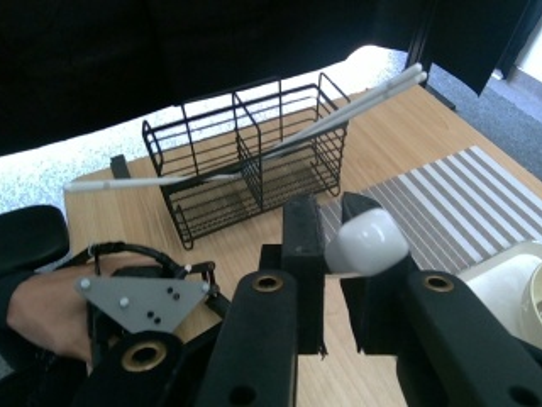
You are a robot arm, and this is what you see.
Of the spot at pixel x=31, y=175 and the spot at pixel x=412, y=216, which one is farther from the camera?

The spot at pixel x=31, y=175, it's more distant.

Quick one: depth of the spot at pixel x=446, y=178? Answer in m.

0.497 meters from the camera.

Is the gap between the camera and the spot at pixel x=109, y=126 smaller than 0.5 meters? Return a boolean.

False

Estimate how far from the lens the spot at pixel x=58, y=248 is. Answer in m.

It's 0.444 meters away.

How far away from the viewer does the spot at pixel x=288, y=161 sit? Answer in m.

Looks like 0.529 meters.

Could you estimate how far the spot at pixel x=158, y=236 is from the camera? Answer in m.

Somewhere near 0.458 meters.

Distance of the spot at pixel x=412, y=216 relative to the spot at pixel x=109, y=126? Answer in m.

It's about 1.145 meters.

